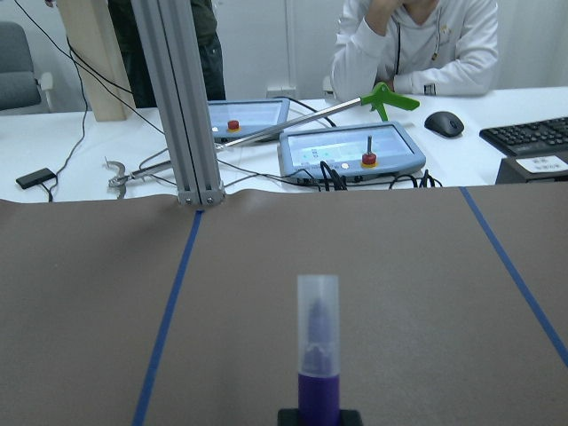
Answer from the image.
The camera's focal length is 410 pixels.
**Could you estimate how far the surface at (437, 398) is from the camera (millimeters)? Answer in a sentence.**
The photo places the surface at (437, 398) at a depth of 359 mm.

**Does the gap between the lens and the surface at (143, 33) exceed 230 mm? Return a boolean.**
True

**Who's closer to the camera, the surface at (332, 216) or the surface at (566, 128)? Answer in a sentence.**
Of the two, the surface at (332, 216) and the surface at (566, 128), the one nearest the camera is the surface at (332, 216).

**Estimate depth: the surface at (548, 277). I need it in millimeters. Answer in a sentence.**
Measured from the camera, the surface at (548, 277) is 470 mm away.

